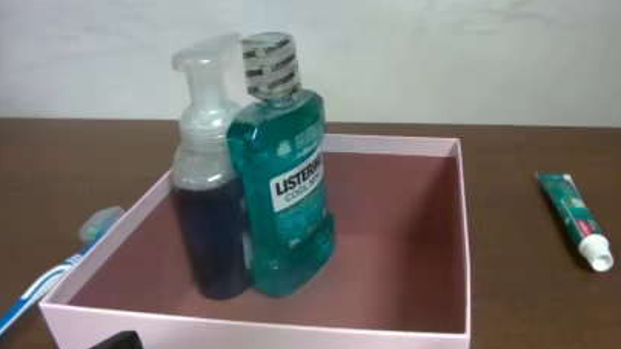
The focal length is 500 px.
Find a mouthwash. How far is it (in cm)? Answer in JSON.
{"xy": [278, 125], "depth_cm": 29.9}
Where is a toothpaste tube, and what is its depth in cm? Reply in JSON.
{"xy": [586, 235], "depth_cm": 38.5}
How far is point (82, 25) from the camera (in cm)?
59.4
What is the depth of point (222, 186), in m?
0.311
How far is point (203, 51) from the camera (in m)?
0.306
